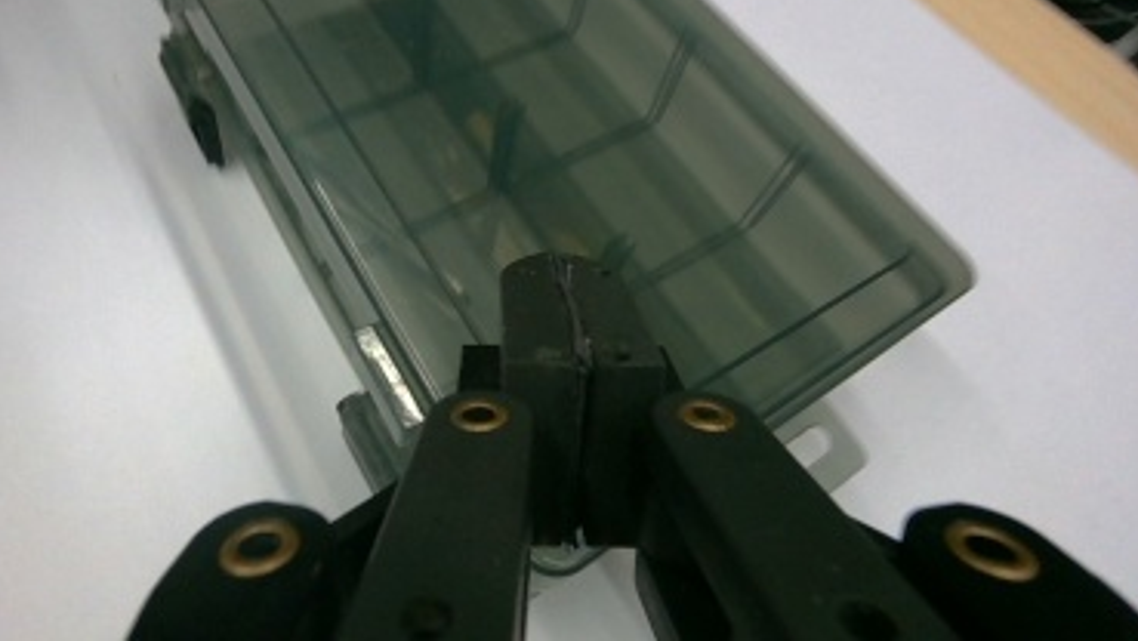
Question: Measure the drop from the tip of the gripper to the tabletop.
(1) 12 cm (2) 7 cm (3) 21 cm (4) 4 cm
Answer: 2

